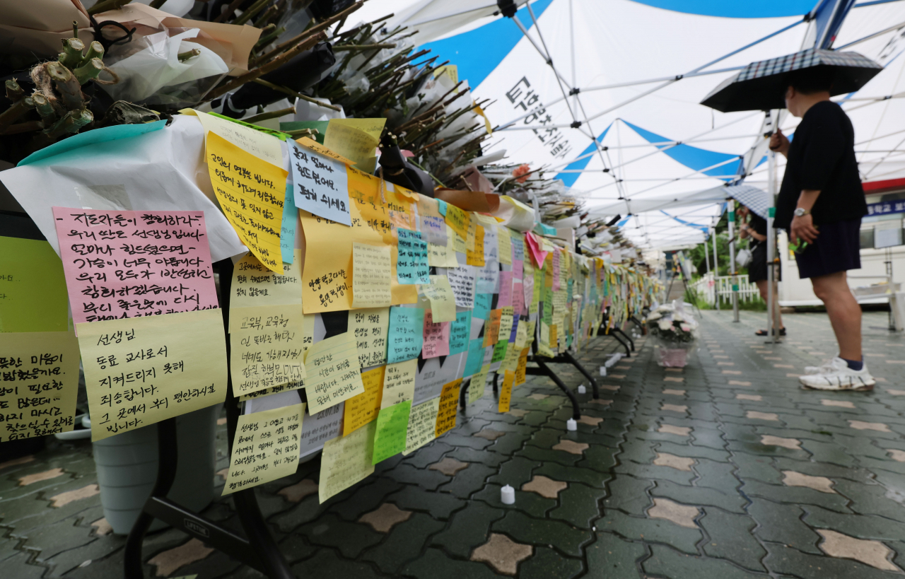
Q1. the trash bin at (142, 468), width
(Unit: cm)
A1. 28.7 cm.

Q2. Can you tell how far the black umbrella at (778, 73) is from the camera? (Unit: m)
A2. 2.268 m.

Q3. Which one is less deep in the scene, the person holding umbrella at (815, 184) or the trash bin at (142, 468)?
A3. The trash bin.

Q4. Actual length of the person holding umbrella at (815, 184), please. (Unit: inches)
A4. 59.6 in.

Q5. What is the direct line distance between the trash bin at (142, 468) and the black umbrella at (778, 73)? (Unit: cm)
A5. 298.1 cm.

